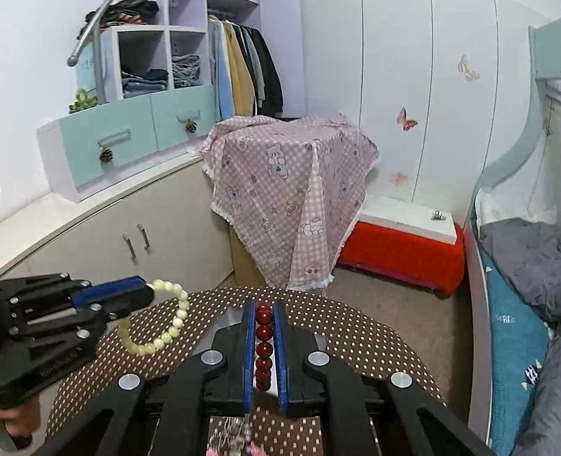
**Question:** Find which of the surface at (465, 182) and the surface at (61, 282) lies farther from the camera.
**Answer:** surface at (465, 182)

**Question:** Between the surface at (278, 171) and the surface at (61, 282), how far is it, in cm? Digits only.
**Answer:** 88.8

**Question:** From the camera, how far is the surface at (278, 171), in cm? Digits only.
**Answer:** 98.7

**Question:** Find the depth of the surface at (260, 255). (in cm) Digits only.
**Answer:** 118.5

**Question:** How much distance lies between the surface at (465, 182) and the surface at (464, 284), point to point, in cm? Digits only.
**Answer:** 61.6

